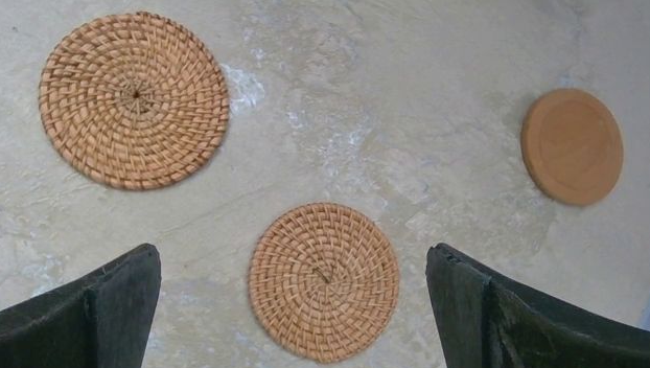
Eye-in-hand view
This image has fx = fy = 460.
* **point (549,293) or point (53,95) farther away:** Point (549,293).
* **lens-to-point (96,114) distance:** 25.6 cm.
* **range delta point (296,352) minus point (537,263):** -6.3 cm.
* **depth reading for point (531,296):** 10.0 cm.
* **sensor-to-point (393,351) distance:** 29.6 cm.
